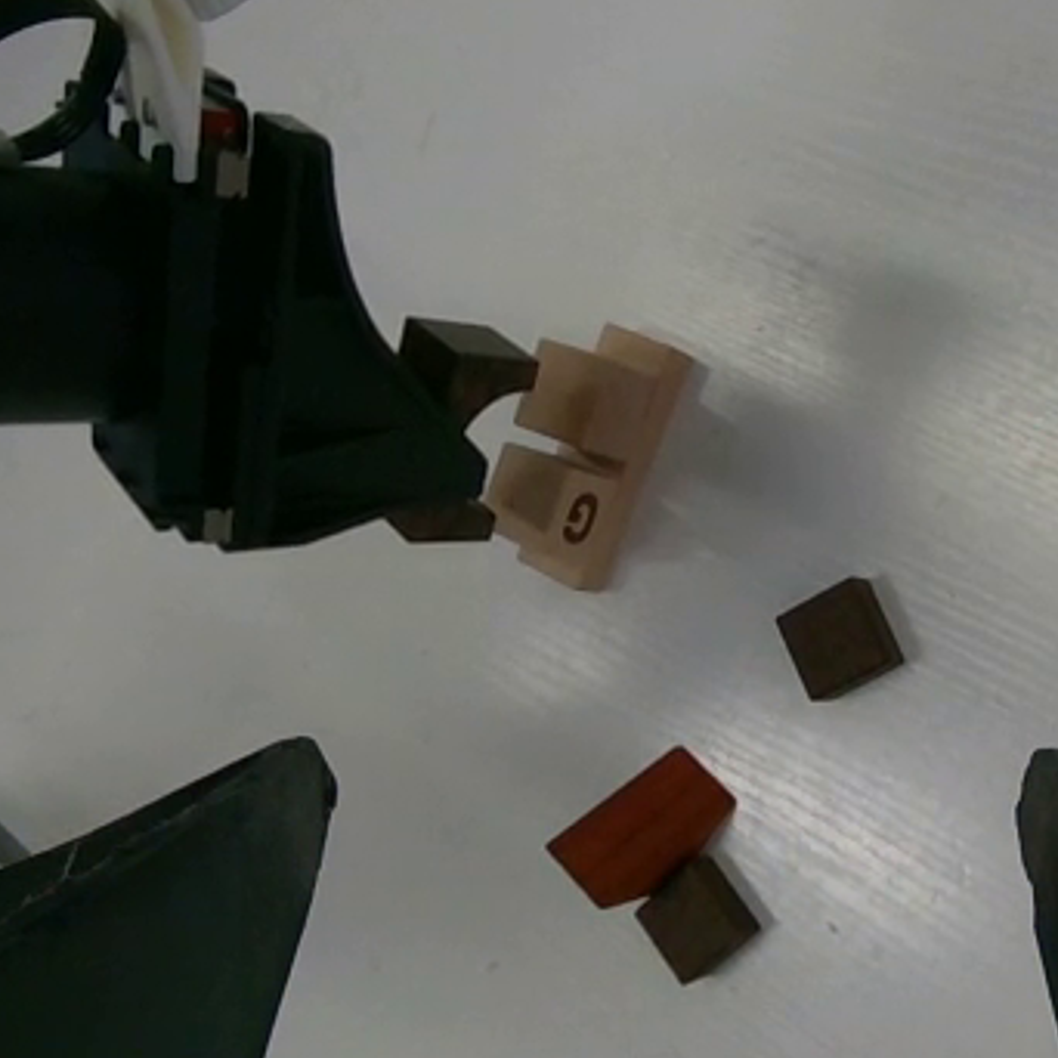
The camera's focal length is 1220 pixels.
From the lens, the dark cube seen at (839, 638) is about 37.6 centimetres away.
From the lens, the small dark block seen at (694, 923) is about 39.5 centimetres away.
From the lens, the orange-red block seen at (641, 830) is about 39.7 centimetres away.
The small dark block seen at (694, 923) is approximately 3.3 centimetres in width.
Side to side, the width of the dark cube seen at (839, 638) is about 3.2 centimetres.
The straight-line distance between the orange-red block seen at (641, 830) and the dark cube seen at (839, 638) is 9.1 centimetres.
